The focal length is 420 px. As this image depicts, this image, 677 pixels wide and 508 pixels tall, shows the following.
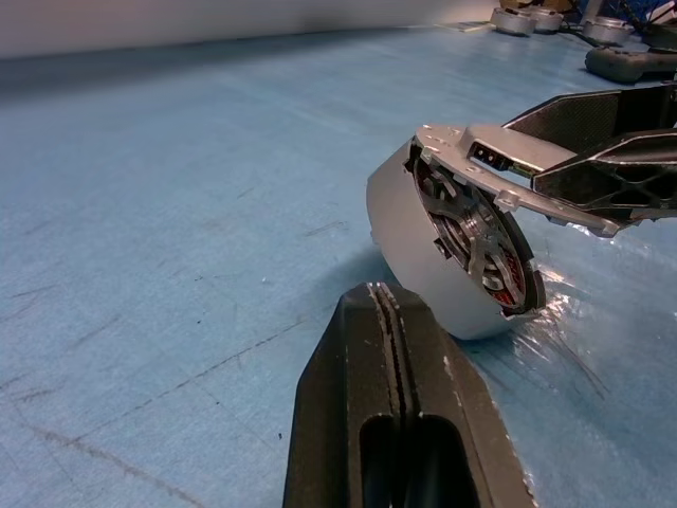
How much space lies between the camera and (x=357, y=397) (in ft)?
0.203

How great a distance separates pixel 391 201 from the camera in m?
0.164

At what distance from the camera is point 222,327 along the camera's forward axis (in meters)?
0.175

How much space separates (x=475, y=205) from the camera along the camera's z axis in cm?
17.5

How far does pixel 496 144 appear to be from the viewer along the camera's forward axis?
0.513ft

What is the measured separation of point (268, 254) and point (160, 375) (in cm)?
8.3

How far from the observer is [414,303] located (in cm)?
8.4

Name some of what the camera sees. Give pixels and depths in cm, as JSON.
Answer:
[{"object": "spoked rotor", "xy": [476, 238], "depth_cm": 17.4}, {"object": "motor housing", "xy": [423, 254], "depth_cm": 14.9}]

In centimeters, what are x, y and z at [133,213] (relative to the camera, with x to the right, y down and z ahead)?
(-11.5, -2.6, 23.5)

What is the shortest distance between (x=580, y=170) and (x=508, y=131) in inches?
2.06

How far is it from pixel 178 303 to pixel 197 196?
3.72 inches

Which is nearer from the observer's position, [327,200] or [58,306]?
[58,306]

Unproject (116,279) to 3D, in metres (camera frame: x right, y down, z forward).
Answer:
(-0.101, 0.009, 0.191)

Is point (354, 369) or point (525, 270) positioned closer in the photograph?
point (354, 369)

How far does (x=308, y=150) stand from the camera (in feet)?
1.057

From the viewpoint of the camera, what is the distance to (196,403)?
14.6cm

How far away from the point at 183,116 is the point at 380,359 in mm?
343

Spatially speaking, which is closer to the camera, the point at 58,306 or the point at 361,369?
the point at 361,369
